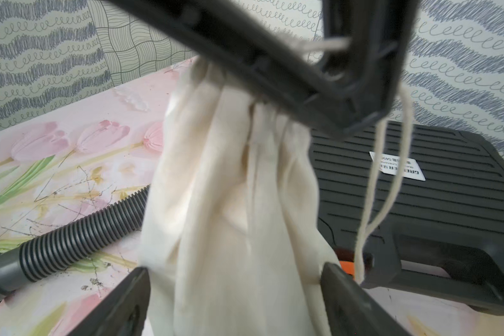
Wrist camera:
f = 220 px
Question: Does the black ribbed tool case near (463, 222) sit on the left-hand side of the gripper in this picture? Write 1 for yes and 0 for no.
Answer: 0

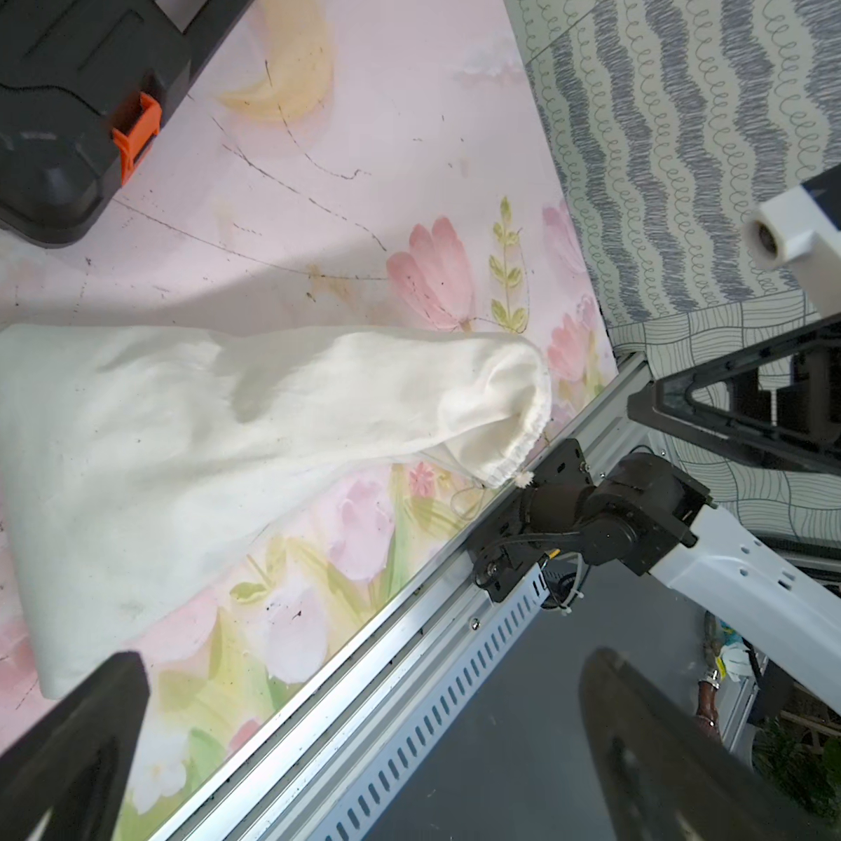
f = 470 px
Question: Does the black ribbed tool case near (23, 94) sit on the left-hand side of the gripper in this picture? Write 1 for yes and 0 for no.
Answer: 1

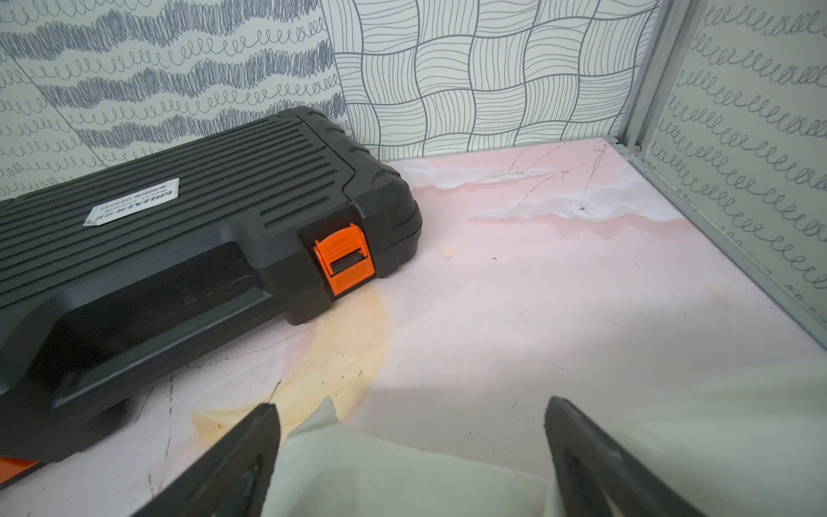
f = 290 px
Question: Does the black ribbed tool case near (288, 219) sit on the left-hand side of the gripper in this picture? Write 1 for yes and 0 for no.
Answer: 1

